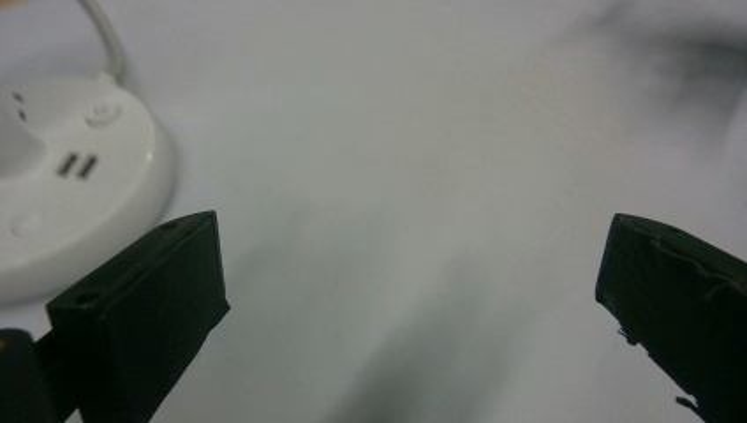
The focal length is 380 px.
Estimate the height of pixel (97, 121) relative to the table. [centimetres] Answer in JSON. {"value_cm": 3.2}
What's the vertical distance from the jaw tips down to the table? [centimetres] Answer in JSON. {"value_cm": 7.6}
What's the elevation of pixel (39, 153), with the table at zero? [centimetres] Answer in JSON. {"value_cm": 3.2}
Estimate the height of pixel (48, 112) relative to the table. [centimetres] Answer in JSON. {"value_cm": 3.1}
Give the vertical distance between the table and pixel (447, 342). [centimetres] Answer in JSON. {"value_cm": 0.0}
